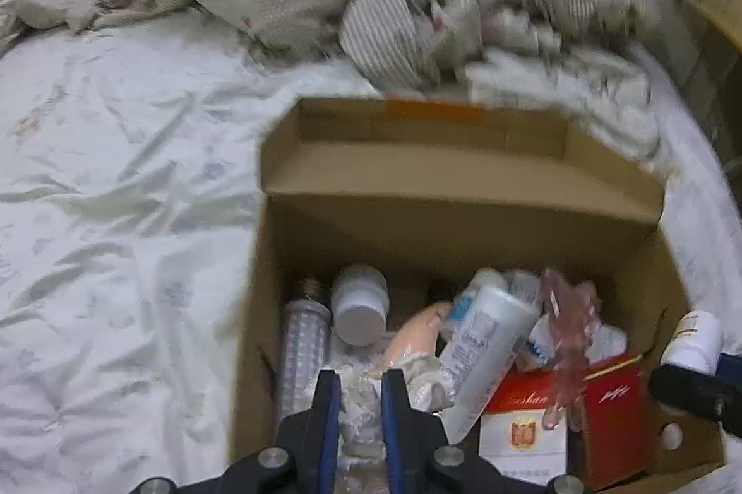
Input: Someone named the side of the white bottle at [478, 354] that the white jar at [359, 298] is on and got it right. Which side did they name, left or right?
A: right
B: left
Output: B
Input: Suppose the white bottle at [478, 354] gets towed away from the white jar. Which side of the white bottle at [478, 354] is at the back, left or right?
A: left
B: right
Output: A
